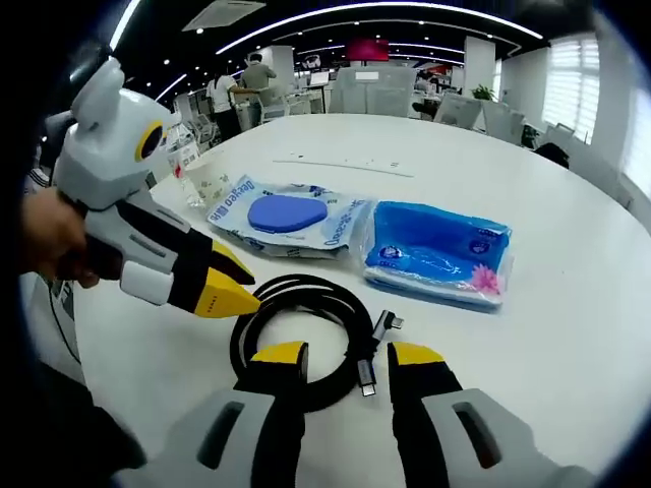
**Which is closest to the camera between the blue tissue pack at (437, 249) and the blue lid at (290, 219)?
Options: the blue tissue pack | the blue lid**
the blue tissue pack

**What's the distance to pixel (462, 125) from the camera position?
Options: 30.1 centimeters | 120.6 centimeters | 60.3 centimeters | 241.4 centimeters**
120.6 centimeters

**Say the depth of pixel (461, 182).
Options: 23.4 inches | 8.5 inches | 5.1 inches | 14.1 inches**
14.1 inches

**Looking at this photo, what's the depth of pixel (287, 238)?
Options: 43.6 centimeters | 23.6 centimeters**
23.6 centimeters

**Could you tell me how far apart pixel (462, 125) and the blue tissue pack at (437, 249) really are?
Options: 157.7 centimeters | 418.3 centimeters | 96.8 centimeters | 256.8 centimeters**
157.7 centimeters

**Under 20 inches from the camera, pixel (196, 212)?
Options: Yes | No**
Yes

